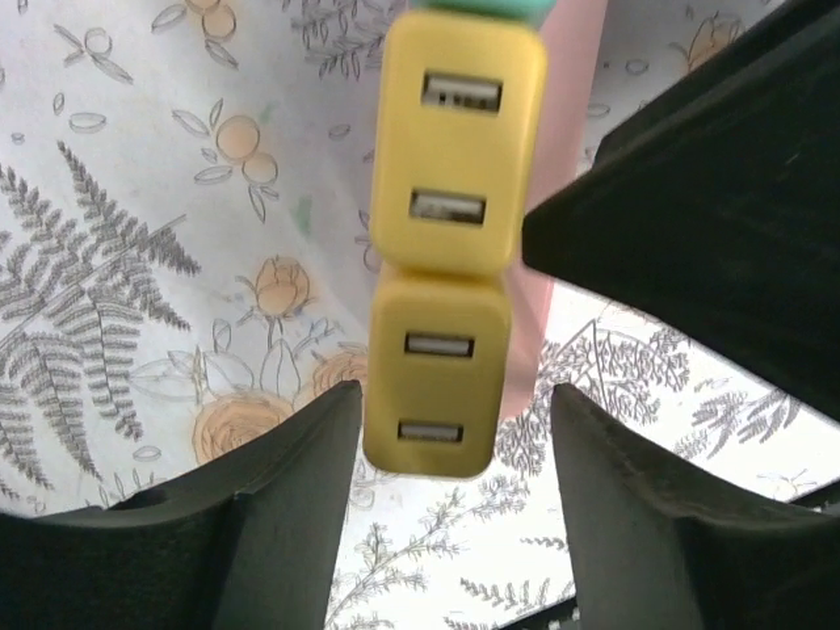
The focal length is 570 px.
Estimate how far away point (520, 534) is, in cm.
20.5
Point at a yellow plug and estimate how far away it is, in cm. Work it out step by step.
Position in the image: (463, 68)
Opposite edges: (378, 132), (532, 154)
Apparent span = √((532 - 378)² + (154 - 132)²) = 156 px
Actual span ≈ 2.5 cm
Distance from the camera = focal length · actual span / apparent span = 570 · 2.5 / 156 = 9.1 cm
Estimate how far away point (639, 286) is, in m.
0.10
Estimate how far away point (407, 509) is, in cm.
20.0
